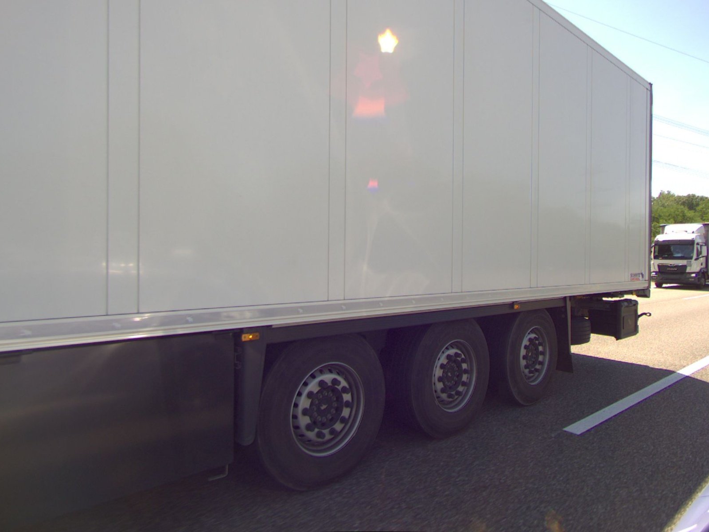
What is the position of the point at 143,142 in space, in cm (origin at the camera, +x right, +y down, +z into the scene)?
(-99, -56, 211)

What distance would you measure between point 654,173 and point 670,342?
128 inches

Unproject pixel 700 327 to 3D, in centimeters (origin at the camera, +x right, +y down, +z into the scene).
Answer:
(761, 131, 934)

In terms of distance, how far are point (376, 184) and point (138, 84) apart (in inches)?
59.9

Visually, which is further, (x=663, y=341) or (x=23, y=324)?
(x=663, y=341)

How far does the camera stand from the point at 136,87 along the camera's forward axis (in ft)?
6.85

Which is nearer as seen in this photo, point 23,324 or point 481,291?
point 23,324

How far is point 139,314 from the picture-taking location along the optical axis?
2011 millimetres

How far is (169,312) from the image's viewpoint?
2.13 m

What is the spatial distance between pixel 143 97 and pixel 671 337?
964cm

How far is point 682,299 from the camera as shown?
16058mm

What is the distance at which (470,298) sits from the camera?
3766mm

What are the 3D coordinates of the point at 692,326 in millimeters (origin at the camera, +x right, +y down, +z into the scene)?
(7675, 1312, 9630)

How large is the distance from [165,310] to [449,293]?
203 centimetres

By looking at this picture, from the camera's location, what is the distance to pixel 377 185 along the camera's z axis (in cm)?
305

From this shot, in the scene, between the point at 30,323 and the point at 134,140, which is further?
the point at 134,140

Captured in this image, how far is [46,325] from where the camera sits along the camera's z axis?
1.82 metres

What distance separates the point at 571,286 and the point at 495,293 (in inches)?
58.1

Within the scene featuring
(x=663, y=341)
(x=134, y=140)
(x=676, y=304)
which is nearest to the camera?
(x=134, y=140)

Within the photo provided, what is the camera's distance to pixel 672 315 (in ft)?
37.5

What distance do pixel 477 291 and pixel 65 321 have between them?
2759 mm

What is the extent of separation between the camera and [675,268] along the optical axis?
24.3 m

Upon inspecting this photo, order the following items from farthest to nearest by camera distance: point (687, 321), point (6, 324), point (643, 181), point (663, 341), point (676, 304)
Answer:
point (676, 304) > point (687, 321) > point (663, 341) > point (643, 181) > point (6, 324)
